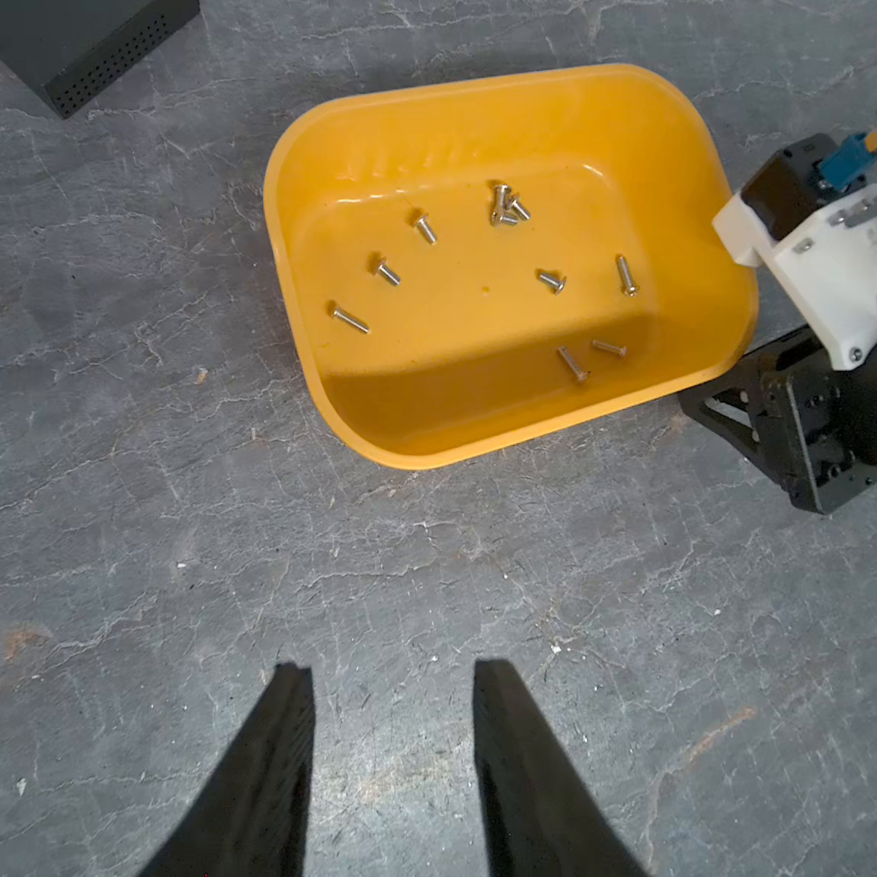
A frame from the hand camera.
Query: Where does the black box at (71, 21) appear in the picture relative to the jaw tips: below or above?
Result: above
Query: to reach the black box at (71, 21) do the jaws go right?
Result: no
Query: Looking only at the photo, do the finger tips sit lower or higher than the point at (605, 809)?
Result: higher
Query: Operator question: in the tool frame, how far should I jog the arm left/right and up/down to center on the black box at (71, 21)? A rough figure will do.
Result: left: 15 cm, then up: 13 cm
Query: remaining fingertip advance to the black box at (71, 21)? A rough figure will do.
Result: roughly 24 cm
